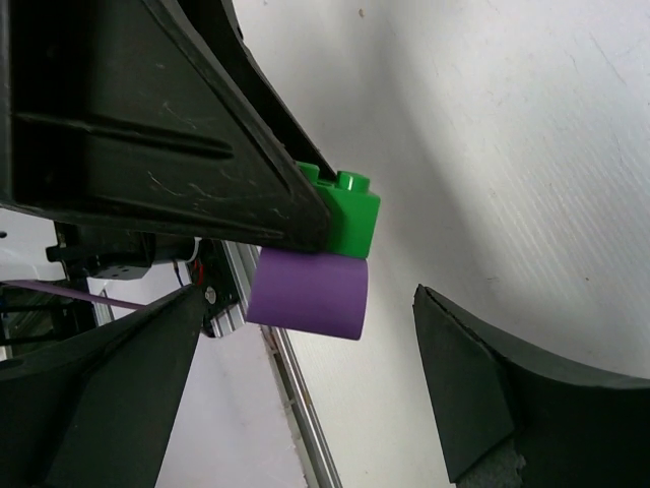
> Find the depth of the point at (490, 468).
About 8.5 centimetres.
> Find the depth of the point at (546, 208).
About 20.0 centimetres.
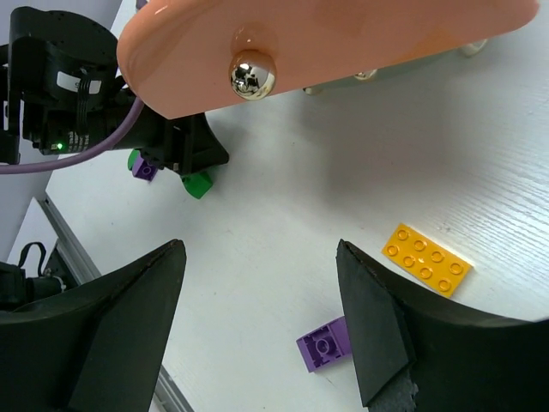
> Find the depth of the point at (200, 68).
About 17.4 centimetres.
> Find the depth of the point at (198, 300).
About 43.4 centimetres.
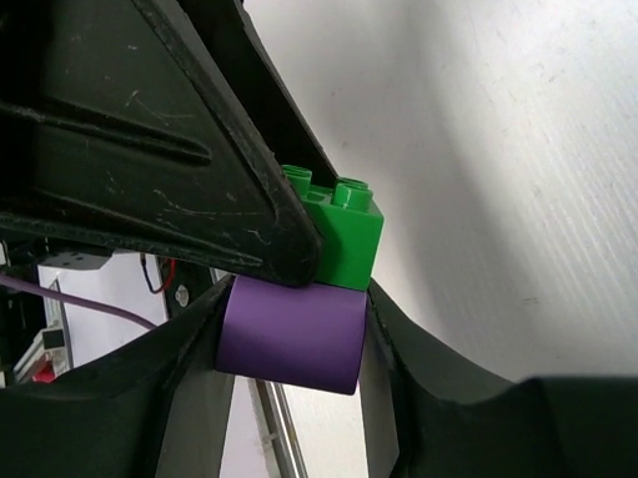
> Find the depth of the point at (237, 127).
About 10.1 centimetres.
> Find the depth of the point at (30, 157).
About 10.7 centimetres.
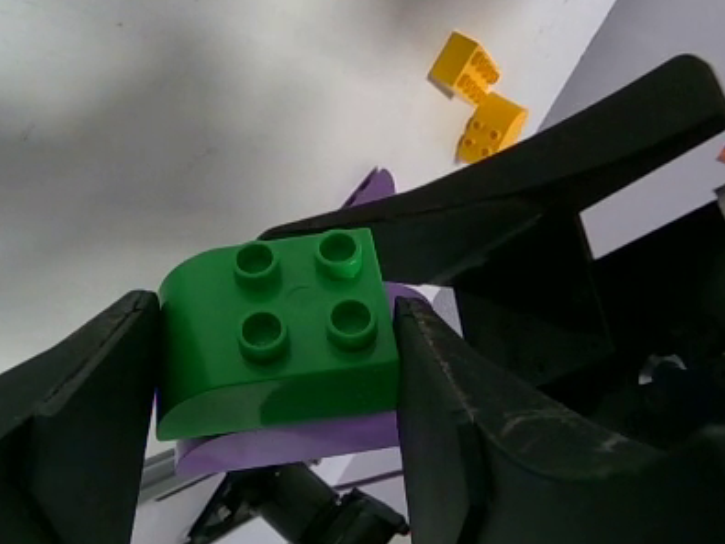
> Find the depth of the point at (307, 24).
About 32.0 centimetres.
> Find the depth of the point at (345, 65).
About 37.0 centimetres.
